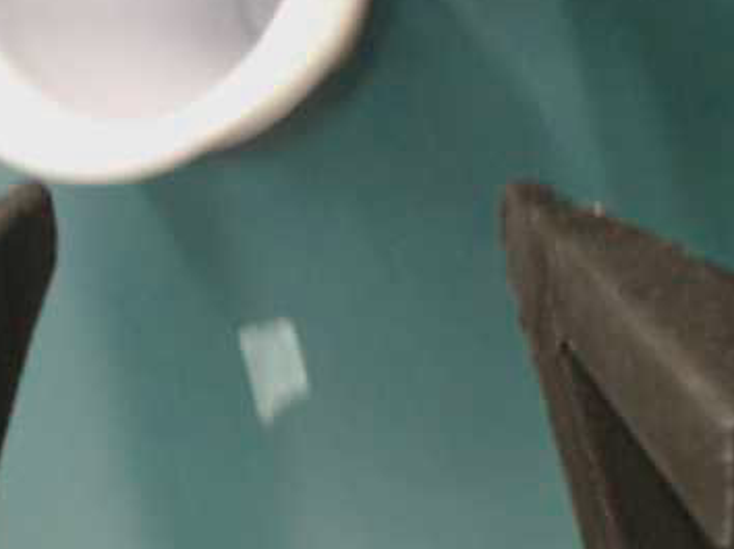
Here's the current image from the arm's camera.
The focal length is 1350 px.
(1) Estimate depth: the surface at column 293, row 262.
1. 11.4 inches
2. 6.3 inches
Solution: 1. 11.4 inches
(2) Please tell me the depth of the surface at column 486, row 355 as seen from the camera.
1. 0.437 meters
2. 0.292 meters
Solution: 2. 0.292 meters
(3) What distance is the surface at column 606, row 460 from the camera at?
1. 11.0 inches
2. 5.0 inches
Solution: 2. 5.0 inches
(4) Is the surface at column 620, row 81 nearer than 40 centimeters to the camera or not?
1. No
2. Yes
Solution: 2. Yes
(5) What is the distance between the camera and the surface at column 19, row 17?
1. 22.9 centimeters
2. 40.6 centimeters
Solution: 1. 22.9 centimeters
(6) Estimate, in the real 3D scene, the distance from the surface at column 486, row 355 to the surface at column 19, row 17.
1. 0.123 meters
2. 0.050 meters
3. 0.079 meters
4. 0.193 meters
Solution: 1. 0.123 meters
